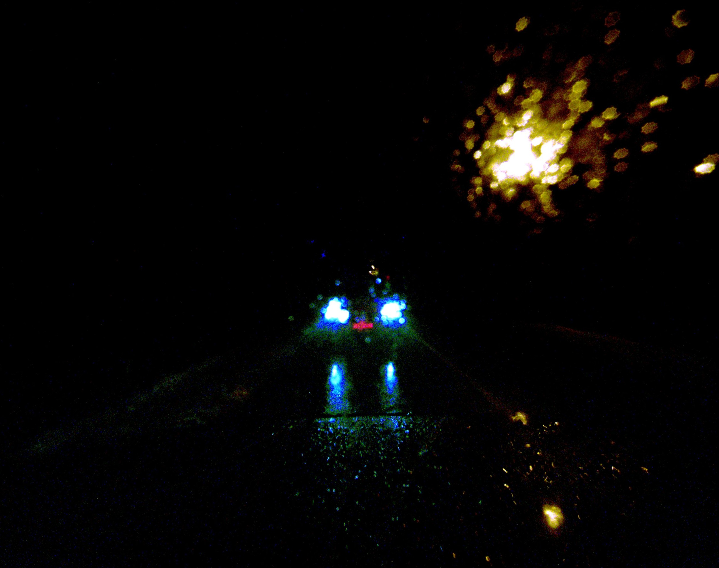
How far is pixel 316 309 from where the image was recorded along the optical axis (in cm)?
1639

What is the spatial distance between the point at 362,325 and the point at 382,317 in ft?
1.78

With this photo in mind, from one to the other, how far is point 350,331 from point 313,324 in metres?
4.65

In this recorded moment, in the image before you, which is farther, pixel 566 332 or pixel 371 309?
pixel 566 332

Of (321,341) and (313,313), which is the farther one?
(313,313)

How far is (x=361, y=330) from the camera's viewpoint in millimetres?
6181

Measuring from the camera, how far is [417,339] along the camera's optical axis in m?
7.33

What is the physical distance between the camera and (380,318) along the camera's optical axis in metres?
6.45

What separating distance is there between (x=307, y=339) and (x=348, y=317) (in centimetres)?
213

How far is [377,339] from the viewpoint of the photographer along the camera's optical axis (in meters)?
7.31

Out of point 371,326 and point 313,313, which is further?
point 313,313

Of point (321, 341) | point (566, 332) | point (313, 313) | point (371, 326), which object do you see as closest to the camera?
point (371, 326)

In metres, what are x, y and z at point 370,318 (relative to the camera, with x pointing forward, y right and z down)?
(6.27, 0.24, 0.78)

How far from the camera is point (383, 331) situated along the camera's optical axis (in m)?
6.27

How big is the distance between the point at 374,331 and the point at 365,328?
23 centimetres

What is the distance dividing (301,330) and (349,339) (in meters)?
3.57

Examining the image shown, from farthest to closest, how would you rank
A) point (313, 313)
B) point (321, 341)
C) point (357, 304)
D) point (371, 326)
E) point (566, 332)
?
point (313, 313)
point (566, 332)
point (321, 341)
point (357, 304)
point (371, 326)

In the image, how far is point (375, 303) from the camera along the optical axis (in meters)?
7.09

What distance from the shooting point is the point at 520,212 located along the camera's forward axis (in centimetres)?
1171

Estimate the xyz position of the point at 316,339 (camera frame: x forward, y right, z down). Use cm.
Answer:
(769, -136, 161)

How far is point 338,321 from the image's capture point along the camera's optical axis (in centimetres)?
658

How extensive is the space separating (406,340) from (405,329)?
1763 millimetres

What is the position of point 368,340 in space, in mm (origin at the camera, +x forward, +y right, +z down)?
(6267, 194, 1341)
